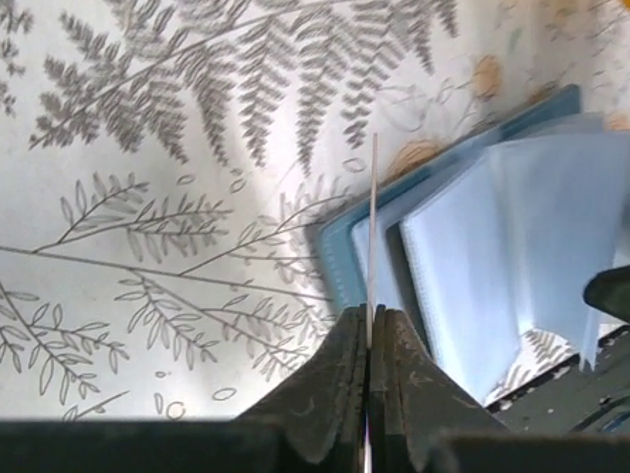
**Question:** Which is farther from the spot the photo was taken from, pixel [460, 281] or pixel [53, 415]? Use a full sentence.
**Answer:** When pixel [460, 281] and pixel [53, 415] are compared by camera distance, the farther is pixel [460, 281].

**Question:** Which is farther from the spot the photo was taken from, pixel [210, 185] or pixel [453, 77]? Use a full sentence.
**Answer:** When pixel [210, 185] and pixel [453, 77] are compared by camera distance, the farther is pixel [453, 77].

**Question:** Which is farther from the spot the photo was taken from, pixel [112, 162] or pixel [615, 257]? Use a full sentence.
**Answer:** When pixel [112, 162] and pixel [615, 257] are compared by camera distance, the farther is pixel [615, 257].

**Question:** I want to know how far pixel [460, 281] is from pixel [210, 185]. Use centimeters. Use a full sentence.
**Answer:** From pixel [460, 281] to pixel [210, 185] it is 10.2 centimeters.

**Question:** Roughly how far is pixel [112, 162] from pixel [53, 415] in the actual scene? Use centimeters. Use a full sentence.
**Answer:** distance from pixel [112, 162] to pixel [53, 415] is roughly 7.1 centimeters

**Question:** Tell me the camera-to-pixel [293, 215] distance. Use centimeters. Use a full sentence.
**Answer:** Pixel [293, 215] is at a depth of 20.7 centimeters.

